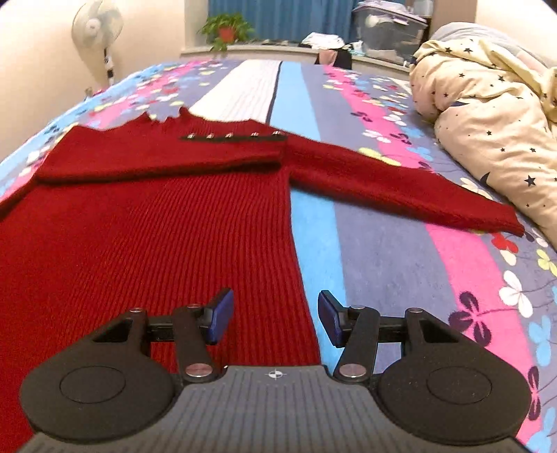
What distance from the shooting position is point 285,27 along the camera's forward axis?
6.053 ft

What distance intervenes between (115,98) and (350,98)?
2.644 ft

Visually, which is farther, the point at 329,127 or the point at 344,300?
the point at 329,127

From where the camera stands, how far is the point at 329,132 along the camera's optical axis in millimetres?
484

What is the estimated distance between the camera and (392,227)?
284 mm

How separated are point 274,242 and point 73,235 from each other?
226 millimetres

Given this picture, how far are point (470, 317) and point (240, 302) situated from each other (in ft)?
0.73

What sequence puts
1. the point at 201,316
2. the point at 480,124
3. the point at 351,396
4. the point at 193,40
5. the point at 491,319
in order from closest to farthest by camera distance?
1. the point at 351,396
2. the point at 201,316
3. the point at 491,319
4. the point at 480,124
5. the point at 193,40

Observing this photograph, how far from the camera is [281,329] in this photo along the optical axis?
177mm

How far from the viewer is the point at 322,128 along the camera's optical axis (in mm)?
496

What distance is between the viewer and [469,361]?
0.163 ft

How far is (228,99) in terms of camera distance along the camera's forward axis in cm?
61.6

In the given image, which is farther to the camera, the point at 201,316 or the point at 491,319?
the point at 491,319

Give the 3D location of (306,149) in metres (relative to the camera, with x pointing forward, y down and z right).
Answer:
(0.346, -0.115, 0.041)

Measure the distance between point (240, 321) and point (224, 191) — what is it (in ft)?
0.51

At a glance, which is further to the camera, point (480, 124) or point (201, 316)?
point (480, 124)

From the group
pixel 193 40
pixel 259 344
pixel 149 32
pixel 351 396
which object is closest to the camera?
pixel 351 396

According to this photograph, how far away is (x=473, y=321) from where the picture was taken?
19.2 cm

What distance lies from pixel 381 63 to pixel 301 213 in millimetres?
1882

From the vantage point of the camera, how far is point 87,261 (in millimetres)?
207

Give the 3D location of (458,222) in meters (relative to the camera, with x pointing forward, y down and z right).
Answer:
(0.294, -0.014, 0.248)

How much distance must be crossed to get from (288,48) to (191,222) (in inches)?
72.73

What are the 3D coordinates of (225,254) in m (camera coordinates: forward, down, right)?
(0.224, 0.018, -0.045)
